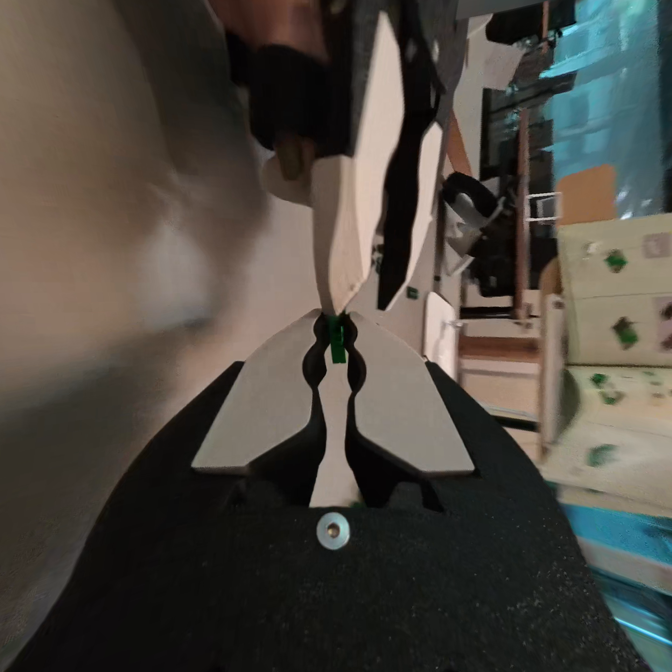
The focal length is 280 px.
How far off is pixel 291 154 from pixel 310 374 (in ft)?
0.270

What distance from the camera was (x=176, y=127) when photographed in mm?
139

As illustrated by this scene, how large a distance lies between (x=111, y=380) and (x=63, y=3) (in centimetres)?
14.3

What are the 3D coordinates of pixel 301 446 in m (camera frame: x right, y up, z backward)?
(-0.008, -0.027, -0.068)

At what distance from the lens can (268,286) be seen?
188mm

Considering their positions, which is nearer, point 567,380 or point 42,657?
point 42,657

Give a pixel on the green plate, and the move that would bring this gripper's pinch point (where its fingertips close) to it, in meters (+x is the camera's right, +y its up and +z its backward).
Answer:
(337, 343), offset (0.000, -0.013, 0.014)

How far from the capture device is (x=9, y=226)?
0.313 feet

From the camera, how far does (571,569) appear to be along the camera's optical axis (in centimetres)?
4.8

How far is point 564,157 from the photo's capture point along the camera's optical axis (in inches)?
141.33

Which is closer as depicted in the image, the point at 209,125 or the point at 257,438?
the point at 257,438

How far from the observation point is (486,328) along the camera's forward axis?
3.601m

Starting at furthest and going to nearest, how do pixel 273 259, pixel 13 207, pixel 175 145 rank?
1. pixel 273 259
2. pixel 175 145
3. pixel 13 207

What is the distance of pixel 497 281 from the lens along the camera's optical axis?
1621 mm

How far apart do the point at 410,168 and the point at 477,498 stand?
0.437ft

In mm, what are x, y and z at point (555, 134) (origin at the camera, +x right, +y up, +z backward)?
(2862, 2634, -3680)

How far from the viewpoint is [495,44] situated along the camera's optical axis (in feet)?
7.706

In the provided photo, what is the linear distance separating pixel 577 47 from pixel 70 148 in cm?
601.7
